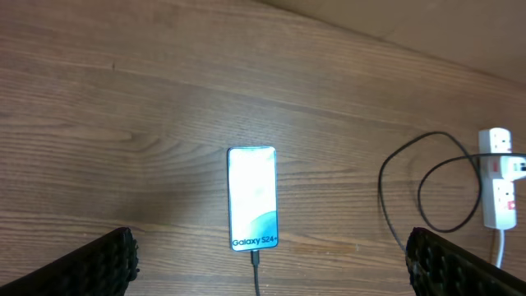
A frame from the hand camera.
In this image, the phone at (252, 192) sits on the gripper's left.
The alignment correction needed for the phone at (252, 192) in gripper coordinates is 1.7 centimeters to the left and 17.2 centimeters down.
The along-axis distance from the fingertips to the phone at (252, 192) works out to 27.2 centimeters.
